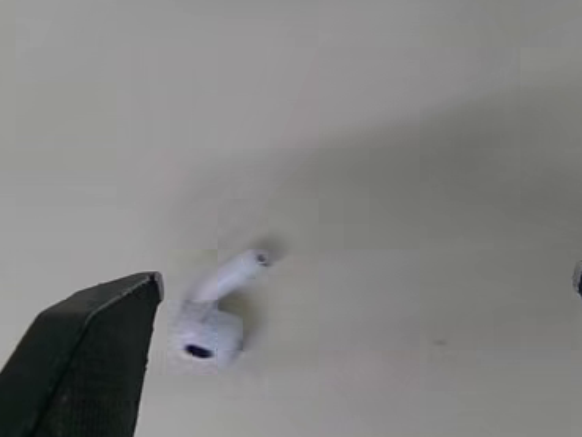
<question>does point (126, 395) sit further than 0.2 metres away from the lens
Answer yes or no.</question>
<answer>No</answer>
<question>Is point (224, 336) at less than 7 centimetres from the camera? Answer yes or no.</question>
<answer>No</answer>
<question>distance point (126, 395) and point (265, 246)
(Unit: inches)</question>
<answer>2.8 inches</answer>
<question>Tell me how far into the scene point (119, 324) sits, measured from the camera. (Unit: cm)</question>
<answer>I'd say 8.6 centimetres.</answer>
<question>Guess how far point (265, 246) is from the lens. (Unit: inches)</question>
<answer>6.1 inches from the camera.</answer>
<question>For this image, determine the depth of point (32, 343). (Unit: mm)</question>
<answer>Its depth is about 71 millimetres.</answer>
